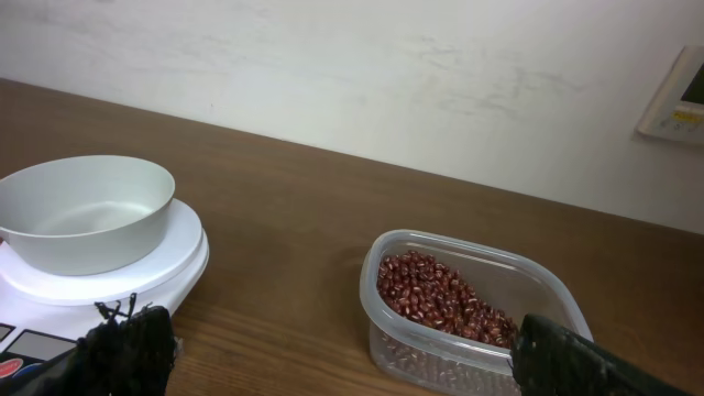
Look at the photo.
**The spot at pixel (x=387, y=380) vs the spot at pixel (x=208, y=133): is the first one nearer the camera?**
Yes

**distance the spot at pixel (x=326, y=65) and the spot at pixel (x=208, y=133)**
Around 23.6 cm

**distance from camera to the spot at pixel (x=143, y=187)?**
Around 32.8 cm

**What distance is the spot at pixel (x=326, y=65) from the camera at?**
Around 58.2 cm

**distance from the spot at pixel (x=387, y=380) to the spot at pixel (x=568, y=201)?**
Around 50.1 cm

